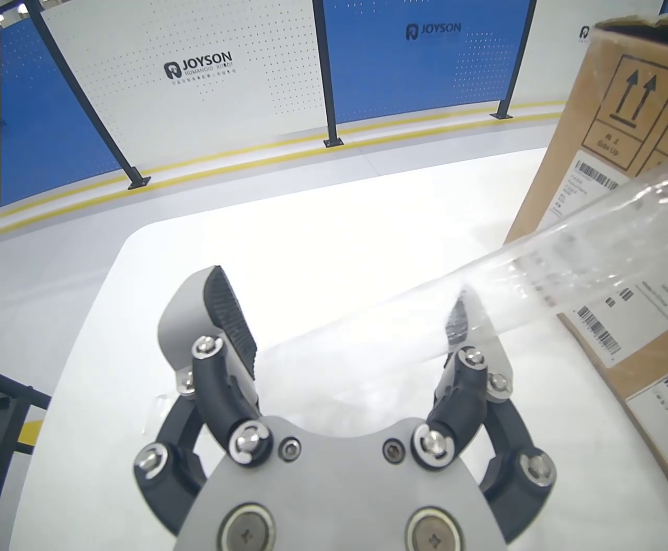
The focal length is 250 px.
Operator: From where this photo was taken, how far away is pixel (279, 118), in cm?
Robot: approximately 173 cm
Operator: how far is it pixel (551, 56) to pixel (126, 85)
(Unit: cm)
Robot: approximately 303 cm
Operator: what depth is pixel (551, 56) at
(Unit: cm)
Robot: approximately 173 cm
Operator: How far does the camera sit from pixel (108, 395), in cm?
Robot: approximately 17 cm
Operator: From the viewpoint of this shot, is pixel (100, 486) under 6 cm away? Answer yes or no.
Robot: no
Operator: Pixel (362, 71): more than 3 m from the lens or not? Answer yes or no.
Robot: no
